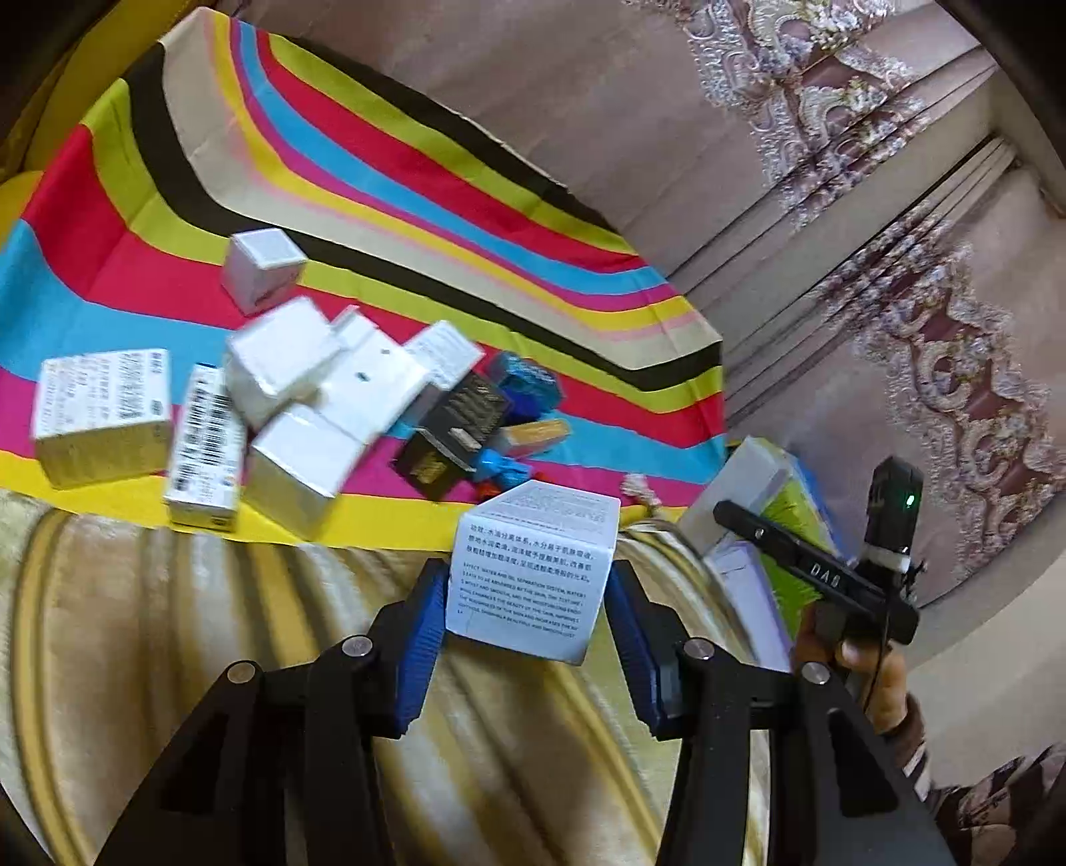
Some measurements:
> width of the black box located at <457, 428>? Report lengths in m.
about 0.035 metres
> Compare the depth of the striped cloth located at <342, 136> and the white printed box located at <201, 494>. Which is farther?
the striped cloth
